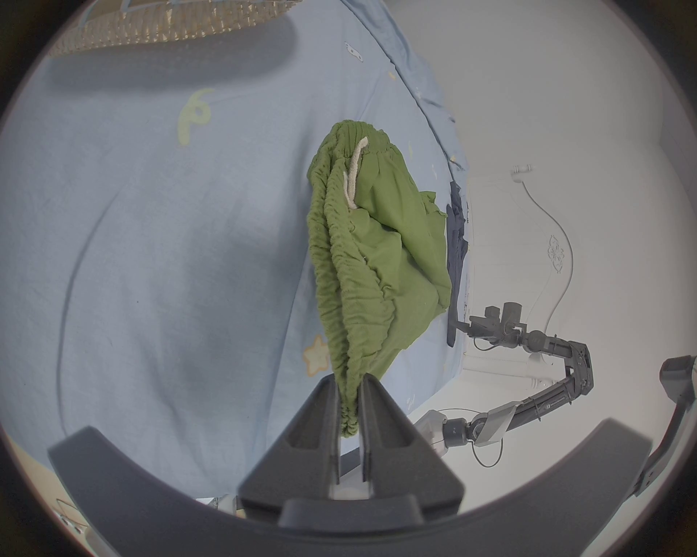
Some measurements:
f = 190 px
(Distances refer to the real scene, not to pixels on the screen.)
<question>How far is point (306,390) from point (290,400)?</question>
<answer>0.018 m</answer>
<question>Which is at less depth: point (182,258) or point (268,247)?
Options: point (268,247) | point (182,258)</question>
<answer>point (182,258)</answer>
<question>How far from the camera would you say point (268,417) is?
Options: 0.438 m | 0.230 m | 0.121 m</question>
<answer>0.121 m</answer>
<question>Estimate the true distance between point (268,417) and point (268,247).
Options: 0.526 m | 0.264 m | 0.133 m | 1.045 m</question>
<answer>0.133 m</answer>
